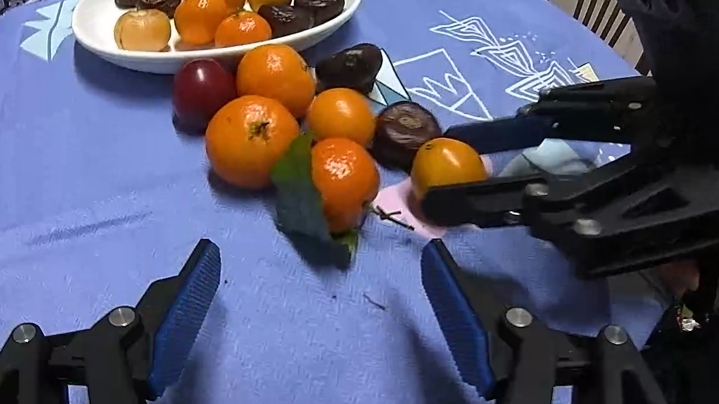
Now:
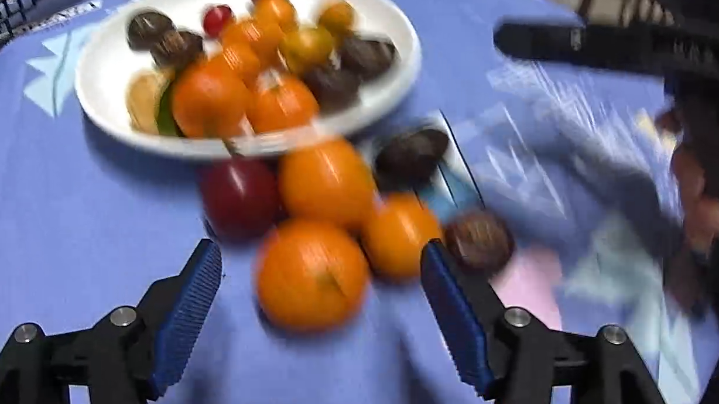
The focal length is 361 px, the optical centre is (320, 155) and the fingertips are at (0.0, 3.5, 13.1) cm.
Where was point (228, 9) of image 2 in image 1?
out of view
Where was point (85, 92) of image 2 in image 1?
[80, 28]
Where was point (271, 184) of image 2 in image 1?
[230, 81]
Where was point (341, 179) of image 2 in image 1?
[284, 68]
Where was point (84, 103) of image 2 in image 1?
[79, 35]
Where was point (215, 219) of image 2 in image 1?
[181, 109]
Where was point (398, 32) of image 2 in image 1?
out of view
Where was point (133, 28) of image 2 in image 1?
out of view
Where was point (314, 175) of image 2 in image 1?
[262, 63]
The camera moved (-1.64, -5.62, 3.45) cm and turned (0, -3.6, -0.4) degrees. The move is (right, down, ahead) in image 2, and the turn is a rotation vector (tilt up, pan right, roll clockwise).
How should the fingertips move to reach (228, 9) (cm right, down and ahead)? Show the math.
Match in image 1: out of view, so can't triangulate
Depth ≈ 28.0 cm
Right of the camera ≈ -7.8 cm
Down from the camera ≈ -12.3 cm
Offset = (right, down, depth) − fingertips = (-7.8, -12.3, 28.0) − (0.0, 3.5, 13.1) = (-7.8, -15.8, 14.9) cm
Between the fingers? no
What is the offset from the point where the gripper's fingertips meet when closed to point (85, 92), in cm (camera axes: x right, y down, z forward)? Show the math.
Match in image 1: (80, 28)
Lens distortion: too large to triangulate
Depth ≈ 19.5 cm
Right of the camera ≈ -15.2 cm
Down from the camera ≈ -4.1 cm
Offset = (right, down, depth) − fingertips = (-15.2, -4.1, 19.5) − (0.0, 3.5, 13.1) = (-15.2, -7.6, 6.4) cm
Between the fingers? no
